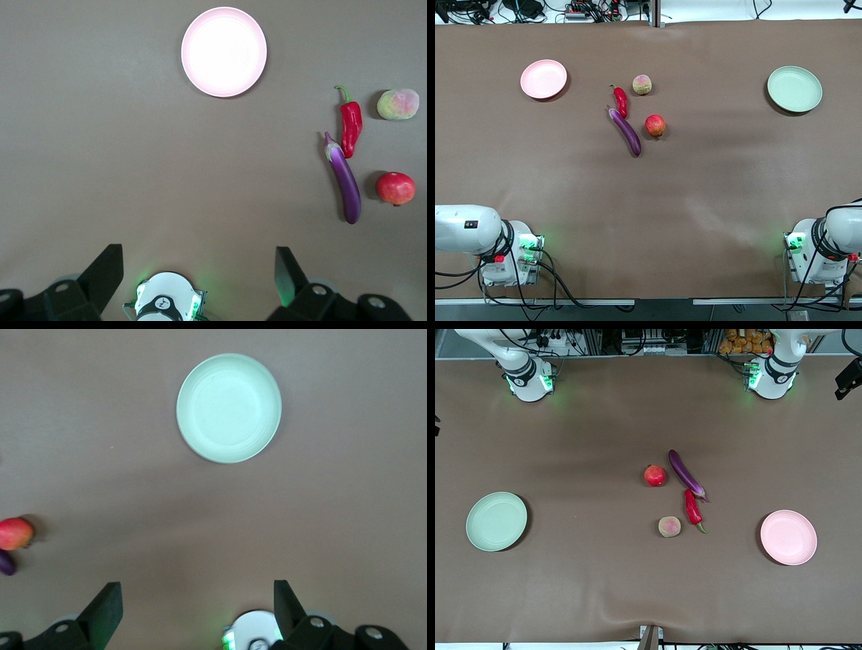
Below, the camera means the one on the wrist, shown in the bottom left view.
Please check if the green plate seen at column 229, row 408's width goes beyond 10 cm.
yes
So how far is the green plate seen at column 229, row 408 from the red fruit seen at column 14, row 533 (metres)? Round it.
About 0.58 m apart.
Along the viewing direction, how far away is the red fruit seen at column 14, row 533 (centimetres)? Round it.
It's 61 cm away.
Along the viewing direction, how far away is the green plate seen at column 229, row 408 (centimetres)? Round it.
It's roughly 57 cm from the lens.
